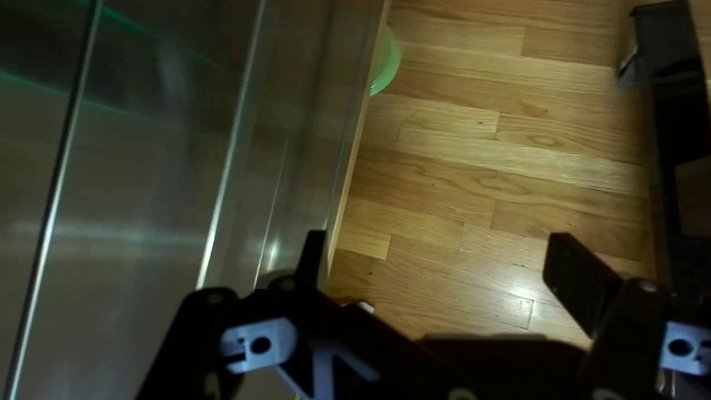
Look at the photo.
Q: what depth is the spot at (677, 274) at
Use centimetres.
A: 64.4 centimetres
Q: The spot at (491, 321) from the spot at (587, 104), distance (centimetres)?
A: 48.6 centimetres
Q: Find the distance between the spot at (587, 104) and the camera. Use centimetres.
A: 82.9 centimetres
Q: What's the distance from my viewpoint to the spot at (351, 273) (centimetres)?
A: 92.9 centimetres
